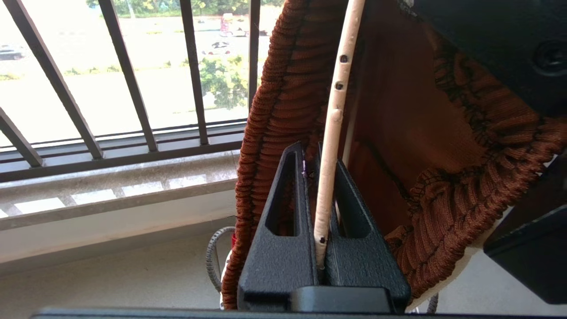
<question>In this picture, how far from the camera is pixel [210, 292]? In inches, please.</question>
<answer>34.8</answer>
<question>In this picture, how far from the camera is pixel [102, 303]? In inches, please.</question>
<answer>32.4</answer>
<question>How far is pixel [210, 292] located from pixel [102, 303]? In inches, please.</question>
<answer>12.0</answer>
